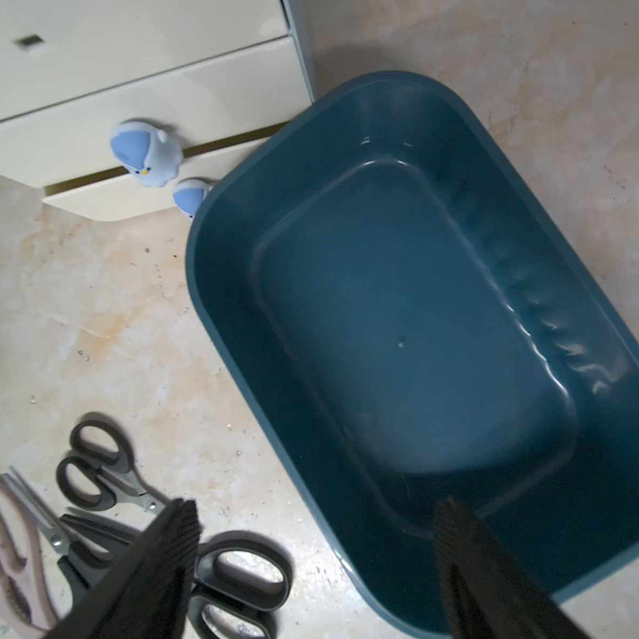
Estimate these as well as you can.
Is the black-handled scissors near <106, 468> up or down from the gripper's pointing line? down
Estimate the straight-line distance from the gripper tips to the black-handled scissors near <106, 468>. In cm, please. 23.2
